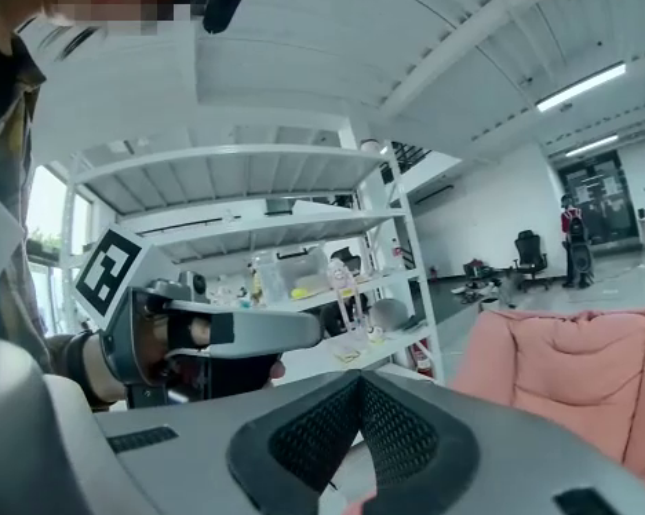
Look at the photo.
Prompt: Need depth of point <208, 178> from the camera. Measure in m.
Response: 1.2 m

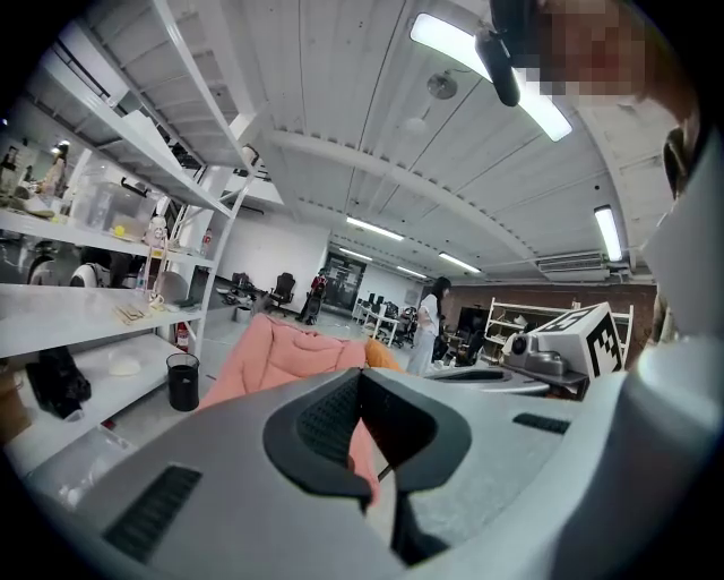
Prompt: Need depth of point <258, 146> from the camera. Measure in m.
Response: 1.8 m

